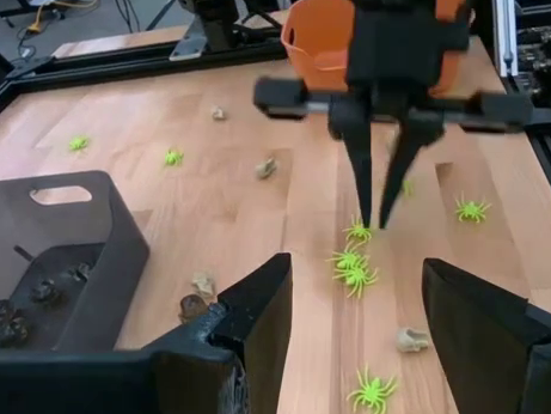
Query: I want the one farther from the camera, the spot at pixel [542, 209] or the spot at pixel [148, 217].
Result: spot at pixel [148, 217]
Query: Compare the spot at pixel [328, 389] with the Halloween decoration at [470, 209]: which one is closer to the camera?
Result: spot at pixel [328, 389]
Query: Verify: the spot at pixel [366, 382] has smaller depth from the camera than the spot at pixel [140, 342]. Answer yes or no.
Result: yes
